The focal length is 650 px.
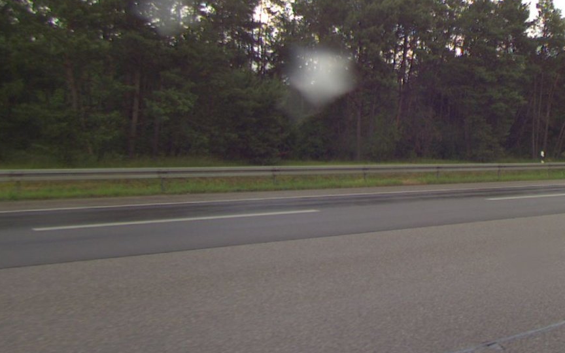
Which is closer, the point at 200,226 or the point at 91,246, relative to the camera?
the point at 91,246

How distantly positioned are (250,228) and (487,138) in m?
36.0

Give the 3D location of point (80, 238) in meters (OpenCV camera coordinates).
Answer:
(-3.08, 0.91, 10.84)

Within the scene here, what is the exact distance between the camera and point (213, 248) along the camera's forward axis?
9.57 metres

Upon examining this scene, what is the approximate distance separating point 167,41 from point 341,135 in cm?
1227

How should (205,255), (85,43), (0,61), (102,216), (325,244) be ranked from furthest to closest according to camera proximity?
(0,61) → (85,43) → (102,216) → (325,244) → (205,255)

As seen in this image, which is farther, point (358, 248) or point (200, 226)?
point (200, 226)

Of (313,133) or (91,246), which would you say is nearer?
(91,246)

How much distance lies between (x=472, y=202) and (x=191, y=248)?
9083 mm

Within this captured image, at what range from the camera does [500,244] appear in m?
9.46

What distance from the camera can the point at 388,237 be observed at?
1037 centimetres

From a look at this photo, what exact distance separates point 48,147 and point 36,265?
21310 millimetres

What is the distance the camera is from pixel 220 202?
16822 millimetres

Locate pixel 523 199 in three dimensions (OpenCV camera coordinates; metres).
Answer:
(6.71, 0.63, 17.38)

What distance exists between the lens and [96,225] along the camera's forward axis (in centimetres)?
1223

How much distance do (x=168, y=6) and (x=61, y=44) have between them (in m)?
4.98

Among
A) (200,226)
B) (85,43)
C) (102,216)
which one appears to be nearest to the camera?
(200,226)

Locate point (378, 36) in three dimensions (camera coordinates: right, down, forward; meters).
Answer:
(5.83, -8.12, 38.61)

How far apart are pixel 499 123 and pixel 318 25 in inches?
581

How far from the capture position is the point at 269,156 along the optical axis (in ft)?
116

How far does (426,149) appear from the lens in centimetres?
4259

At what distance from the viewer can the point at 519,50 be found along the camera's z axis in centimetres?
4884

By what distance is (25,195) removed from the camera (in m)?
19.0
